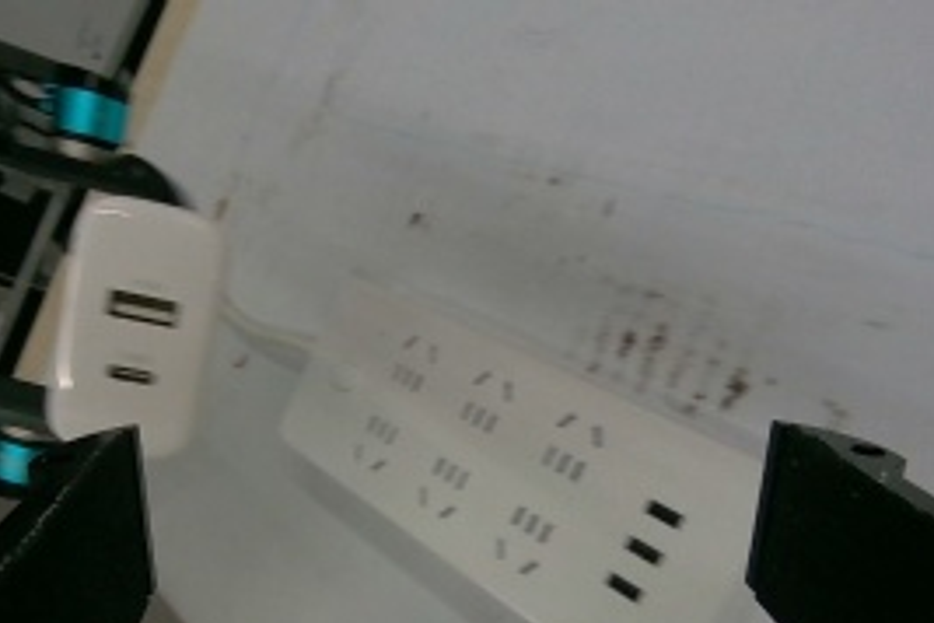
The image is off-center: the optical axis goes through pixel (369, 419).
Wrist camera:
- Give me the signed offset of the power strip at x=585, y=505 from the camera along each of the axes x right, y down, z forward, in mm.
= 76, 31, 269
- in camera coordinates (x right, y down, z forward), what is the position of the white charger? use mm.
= -48, -31, 160
